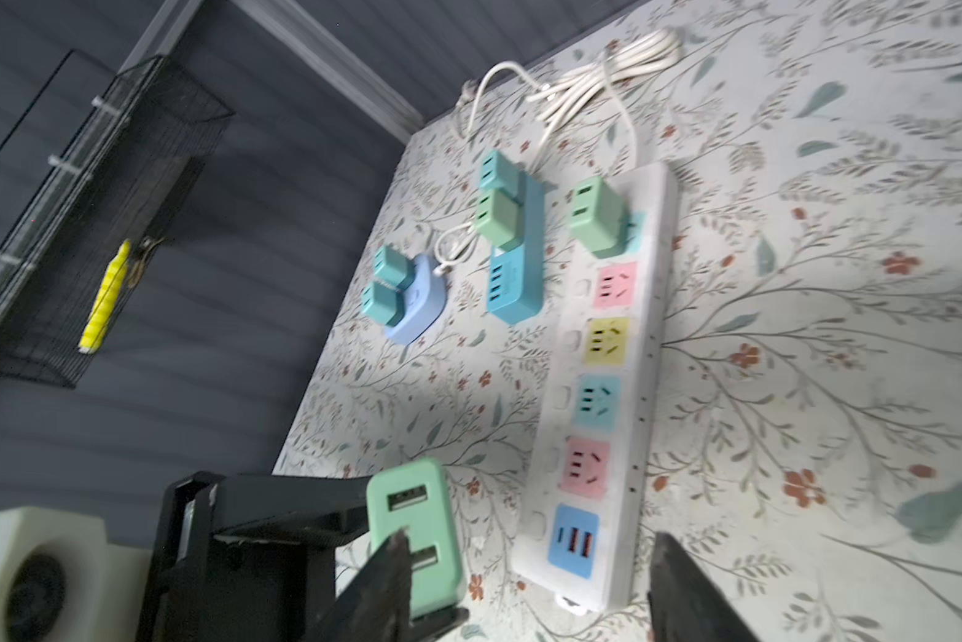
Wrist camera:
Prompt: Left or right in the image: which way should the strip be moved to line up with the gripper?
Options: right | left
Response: left

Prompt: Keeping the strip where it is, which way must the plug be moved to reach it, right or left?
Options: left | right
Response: right

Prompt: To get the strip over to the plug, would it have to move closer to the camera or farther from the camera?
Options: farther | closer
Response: closer

